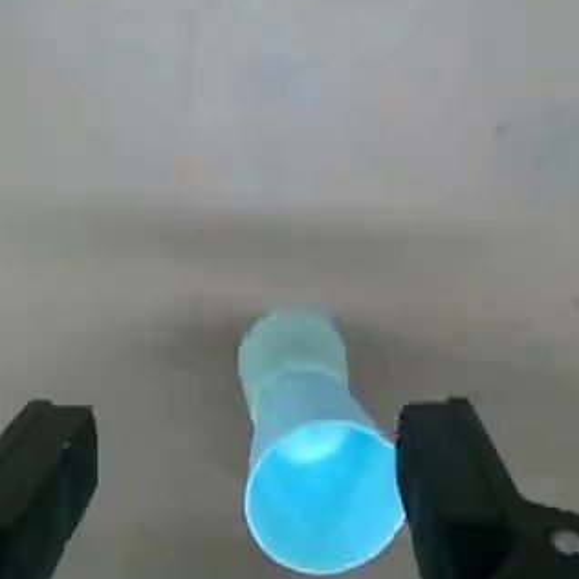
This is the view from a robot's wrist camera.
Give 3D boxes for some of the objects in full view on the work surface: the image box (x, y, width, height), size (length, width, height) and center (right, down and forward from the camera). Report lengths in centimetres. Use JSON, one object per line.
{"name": "light blue plastic cup", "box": [238, 313, 165, 262], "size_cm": [8.5, 7.4, 15.8], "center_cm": [1.2, 7.2, 42.1]}

